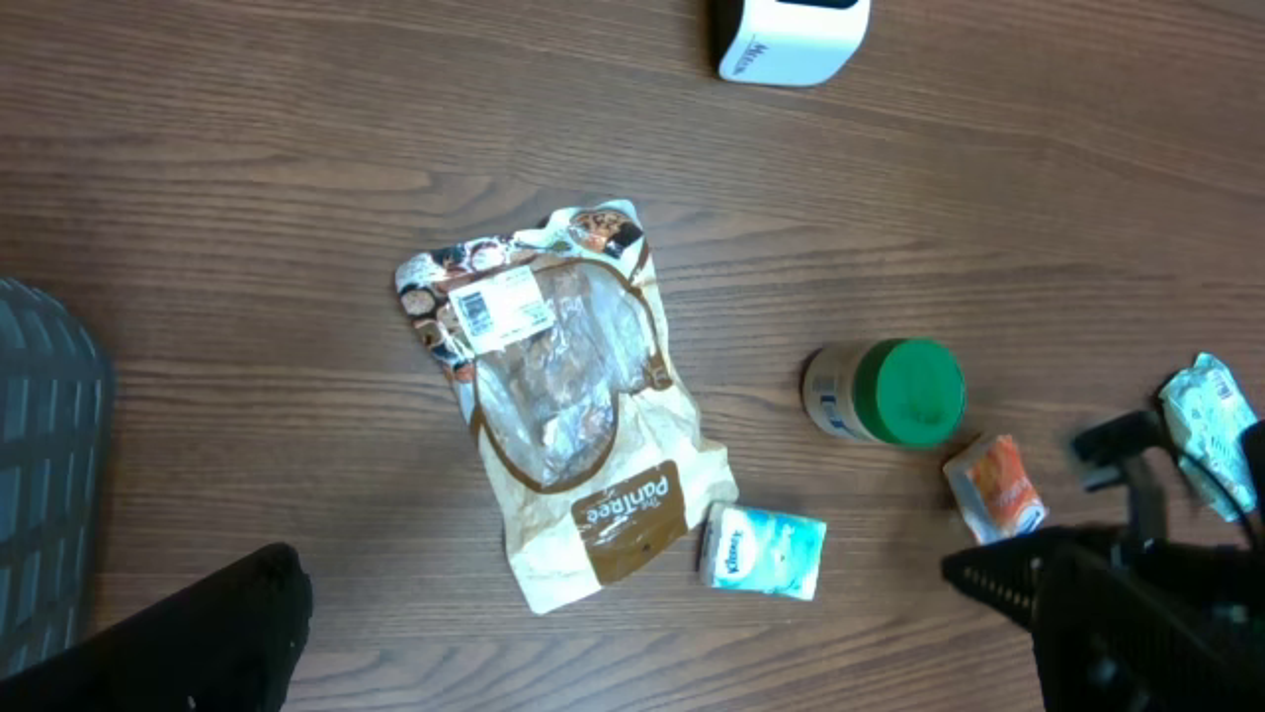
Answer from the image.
Prompt: Mirror this picture across its vertical midline: is the jar now right or left of centre?
A: right
B: left
Response: B: left

Prompt: Which vertical edge of the frame is not the closest one to the jar, left or right?
A: left
B: right
Response: A: left

Prompt: Poking the grey bin at pixel (54, 364) so it moves toward the image's vertical centre line: right or left side?
A: left
B: right
Response: A: left

